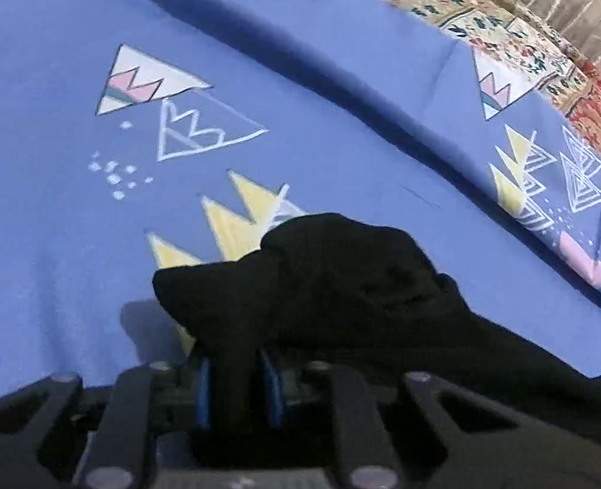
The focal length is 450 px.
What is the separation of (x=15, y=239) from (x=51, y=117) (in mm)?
92

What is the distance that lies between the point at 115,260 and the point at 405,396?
14.1 centimetres

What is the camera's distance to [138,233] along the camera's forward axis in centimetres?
19.9

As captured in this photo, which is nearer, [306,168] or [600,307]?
[306,168]

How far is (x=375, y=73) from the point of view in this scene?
0.400 m

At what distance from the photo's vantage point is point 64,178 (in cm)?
19.6

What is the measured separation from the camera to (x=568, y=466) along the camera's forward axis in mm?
59

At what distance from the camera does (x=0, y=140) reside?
0.624 feet

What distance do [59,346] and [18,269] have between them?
0.039 metres

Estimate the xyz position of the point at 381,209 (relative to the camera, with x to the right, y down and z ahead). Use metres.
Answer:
(0.059, -0.025, 0.322)

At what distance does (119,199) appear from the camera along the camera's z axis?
0.206 m

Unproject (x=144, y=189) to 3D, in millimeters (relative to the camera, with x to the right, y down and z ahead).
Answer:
(-79, -28, 218)

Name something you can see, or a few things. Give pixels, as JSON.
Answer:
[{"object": "black pants", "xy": [355, 290]}]

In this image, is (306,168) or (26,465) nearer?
(26,465)

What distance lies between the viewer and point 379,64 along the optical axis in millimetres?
407

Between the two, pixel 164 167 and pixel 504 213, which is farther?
pixel 504 213

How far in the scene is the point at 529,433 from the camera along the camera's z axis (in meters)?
0.069
